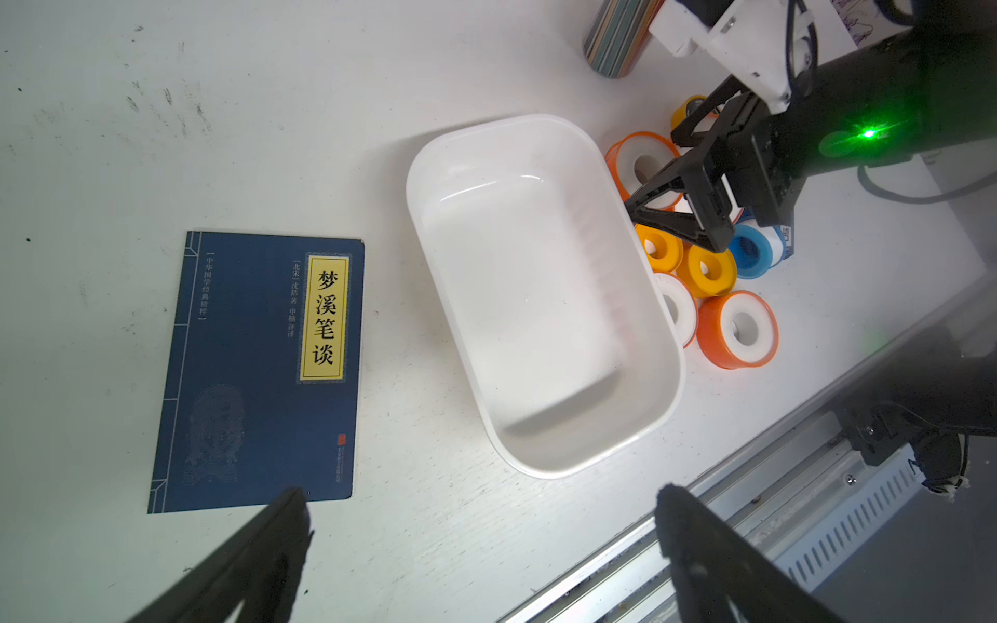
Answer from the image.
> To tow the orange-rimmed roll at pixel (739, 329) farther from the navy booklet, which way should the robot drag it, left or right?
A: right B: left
A
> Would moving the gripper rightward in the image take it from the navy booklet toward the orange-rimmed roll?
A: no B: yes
B
